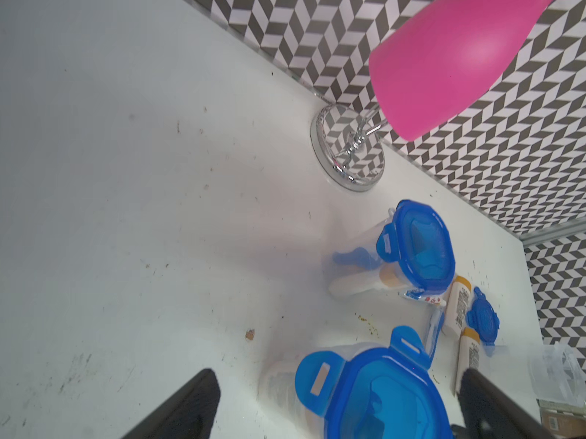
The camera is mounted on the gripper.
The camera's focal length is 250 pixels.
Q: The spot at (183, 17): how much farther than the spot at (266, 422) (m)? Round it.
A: 0.14
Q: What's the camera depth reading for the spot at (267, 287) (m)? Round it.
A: 0.30
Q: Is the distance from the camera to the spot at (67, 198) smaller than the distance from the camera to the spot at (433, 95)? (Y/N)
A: N
